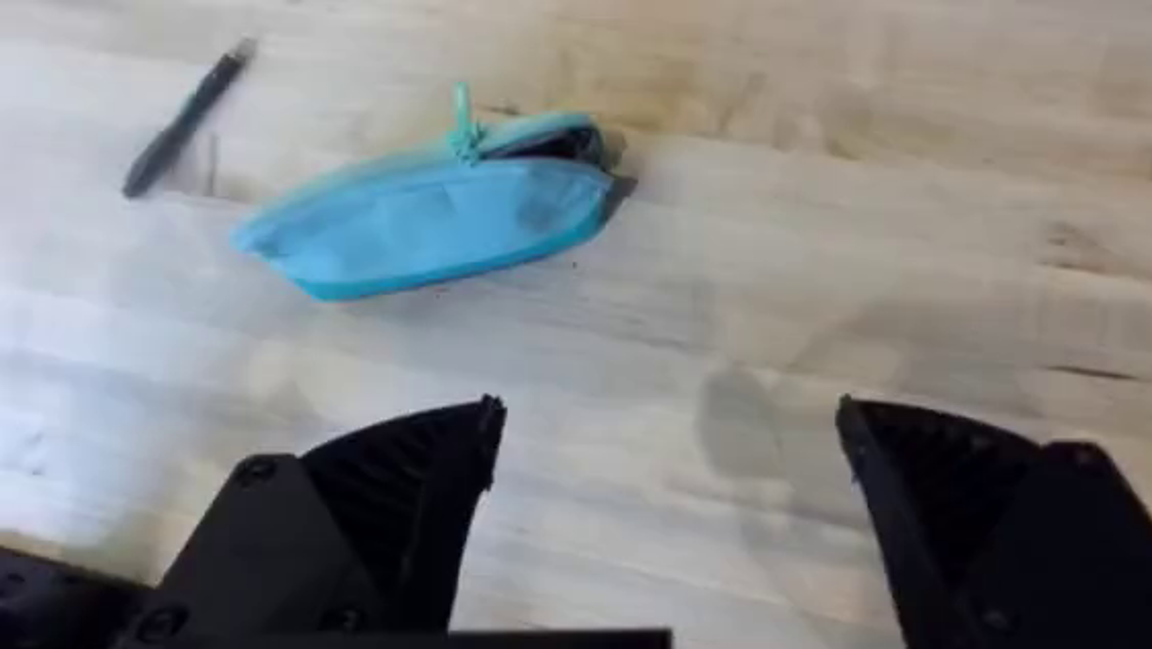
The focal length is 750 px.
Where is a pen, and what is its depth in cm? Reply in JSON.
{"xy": [166, 146], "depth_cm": 54.4}
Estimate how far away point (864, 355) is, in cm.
47.0
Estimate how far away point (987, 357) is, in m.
0.46
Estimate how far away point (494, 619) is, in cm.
51.6
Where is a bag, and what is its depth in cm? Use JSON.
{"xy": [447, 211], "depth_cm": 43.3}
